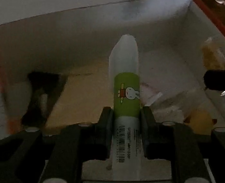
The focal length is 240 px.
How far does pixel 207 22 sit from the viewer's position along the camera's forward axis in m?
0.311

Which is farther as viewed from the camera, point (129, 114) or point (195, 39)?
point (195, 39)

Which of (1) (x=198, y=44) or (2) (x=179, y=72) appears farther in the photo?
(2) (x=179, y=72)

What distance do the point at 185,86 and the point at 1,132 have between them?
0.272m

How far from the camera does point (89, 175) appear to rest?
0.254m

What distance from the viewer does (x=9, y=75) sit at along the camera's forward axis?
300mm

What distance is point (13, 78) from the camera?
1.011ft

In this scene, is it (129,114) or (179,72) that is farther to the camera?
(179,72)

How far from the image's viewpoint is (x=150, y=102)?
303mm

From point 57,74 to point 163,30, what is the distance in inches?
6.86

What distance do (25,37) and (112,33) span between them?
0.118 m

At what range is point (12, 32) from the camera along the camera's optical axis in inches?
9.85

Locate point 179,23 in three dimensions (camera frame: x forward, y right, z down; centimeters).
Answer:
(35.9, 10.5, -10.4)

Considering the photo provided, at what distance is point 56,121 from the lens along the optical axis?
251 mm

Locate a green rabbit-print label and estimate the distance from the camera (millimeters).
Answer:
(126,85), 163 millimeters

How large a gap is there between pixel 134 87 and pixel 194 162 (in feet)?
0.314

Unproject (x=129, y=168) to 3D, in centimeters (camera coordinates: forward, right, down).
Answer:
(13.7, 0.9, 4.5)

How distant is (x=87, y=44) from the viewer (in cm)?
32.0
